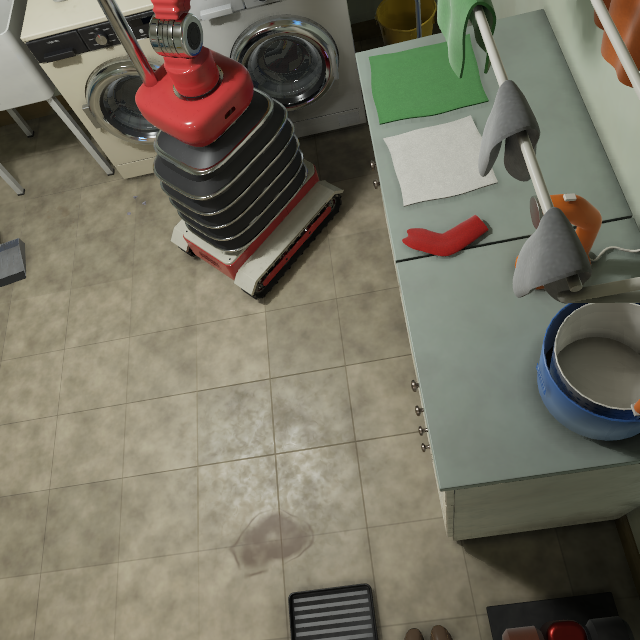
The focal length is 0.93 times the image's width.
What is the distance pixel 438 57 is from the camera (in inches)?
68.74

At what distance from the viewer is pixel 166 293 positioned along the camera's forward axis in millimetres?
2674

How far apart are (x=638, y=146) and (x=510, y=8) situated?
1.056m

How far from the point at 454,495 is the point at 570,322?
0.448m

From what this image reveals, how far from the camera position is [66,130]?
129.56 inches

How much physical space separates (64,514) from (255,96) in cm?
172.1

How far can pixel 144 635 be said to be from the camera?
2053mm

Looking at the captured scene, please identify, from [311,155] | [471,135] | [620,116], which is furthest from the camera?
[311,155]

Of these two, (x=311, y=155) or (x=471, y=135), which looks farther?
(x=311, y=155)

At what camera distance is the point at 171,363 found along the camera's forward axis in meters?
2.510

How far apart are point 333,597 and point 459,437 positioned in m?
1.021

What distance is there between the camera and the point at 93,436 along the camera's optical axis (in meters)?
2.428

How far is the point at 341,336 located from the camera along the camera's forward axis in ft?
7.924

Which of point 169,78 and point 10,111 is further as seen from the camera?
point 10,111

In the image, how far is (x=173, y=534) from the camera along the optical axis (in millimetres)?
2189

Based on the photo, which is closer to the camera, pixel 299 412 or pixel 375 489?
pixel 375 489

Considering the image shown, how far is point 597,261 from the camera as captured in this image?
1.371m

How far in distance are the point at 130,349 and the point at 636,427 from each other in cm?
203.5

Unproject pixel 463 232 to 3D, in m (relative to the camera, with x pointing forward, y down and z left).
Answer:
(1.452, -0.211, -0.347)

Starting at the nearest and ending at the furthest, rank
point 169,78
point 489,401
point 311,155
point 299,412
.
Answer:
point 489,401 < point 169,78 < point 299,412 < point 311,155

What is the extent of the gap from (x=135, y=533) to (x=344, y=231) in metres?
1.477

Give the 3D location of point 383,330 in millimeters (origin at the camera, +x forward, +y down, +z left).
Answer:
(2392, 42, -253)

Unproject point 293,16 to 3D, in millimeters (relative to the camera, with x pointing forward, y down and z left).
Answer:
(2356, -1189, 104)
